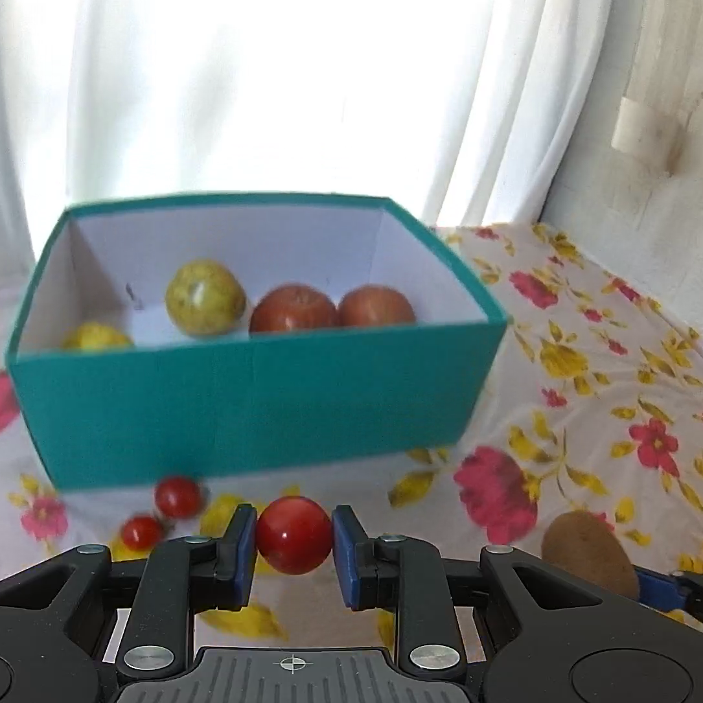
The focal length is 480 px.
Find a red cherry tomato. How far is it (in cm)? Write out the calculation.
Location: (294, 534)
Edge pixels: (294, 495), (294, 575)
Span in the image = 575 - 495 = 80 px
Actual span ≈ 2.2 cm
Depth = focal length × actual span / span in the image = 480 × 2.2 / 80 = 13.2 cm
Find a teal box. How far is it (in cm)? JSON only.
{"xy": [250, 407], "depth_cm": 26.4}
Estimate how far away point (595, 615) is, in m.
0.064
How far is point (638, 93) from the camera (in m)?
0.414
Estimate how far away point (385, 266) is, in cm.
43.5
